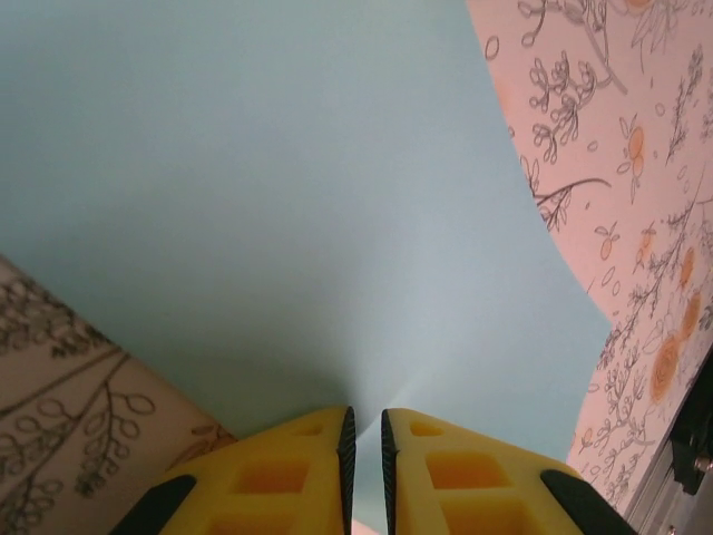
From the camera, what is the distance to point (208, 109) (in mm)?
67

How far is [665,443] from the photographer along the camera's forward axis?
0.265 m

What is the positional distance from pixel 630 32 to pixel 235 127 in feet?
0.489

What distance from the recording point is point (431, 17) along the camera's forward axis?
0.301 ft

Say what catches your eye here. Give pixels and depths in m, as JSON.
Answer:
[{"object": "floral table cover", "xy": [624, 167], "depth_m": 0.163}]

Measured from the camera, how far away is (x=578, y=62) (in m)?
0.131

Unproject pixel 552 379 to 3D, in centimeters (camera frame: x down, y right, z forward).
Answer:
(4.0, 6.8, 15.4)

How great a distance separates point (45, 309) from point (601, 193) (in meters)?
0.163

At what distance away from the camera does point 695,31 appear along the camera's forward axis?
0.183 meters

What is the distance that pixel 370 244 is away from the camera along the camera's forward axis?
0.091m

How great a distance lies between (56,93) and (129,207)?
0.017 m

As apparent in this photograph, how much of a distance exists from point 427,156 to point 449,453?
62mm

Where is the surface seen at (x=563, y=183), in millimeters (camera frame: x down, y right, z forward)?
(-27, 64, 136)

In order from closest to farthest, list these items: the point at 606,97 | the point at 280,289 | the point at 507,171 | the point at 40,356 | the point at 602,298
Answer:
the point at 40,356 → the point at 280,289 → the point at 507,171 → the point at 606,97 → the point at 602,298

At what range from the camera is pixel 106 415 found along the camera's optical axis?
0.065 metres

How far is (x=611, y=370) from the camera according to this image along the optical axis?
18.8cm

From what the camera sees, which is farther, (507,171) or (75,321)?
(507,171)

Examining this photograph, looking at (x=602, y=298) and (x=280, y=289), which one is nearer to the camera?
(x=280, y=289)
